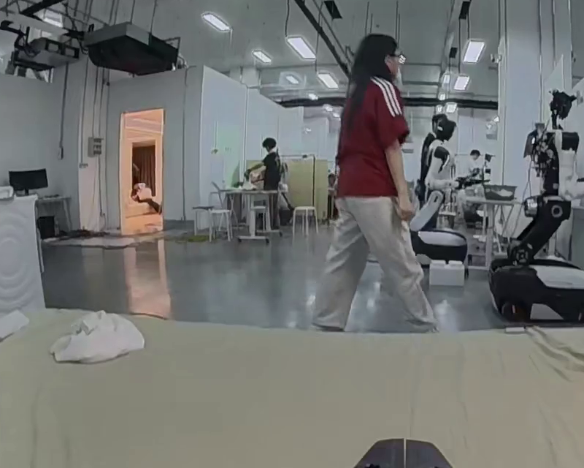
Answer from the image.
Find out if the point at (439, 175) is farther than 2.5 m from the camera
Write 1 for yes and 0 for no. 1
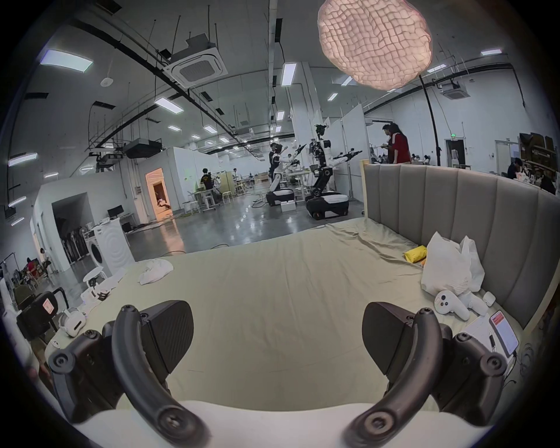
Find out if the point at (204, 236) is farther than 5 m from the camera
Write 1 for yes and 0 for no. 0
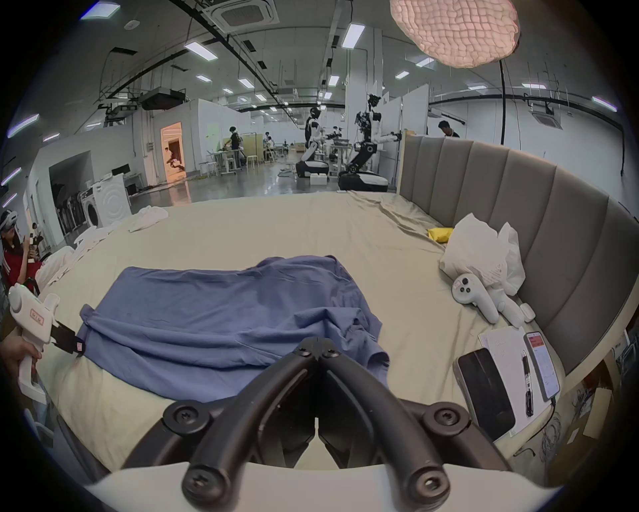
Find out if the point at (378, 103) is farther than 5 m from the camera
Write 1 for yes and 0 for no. 0
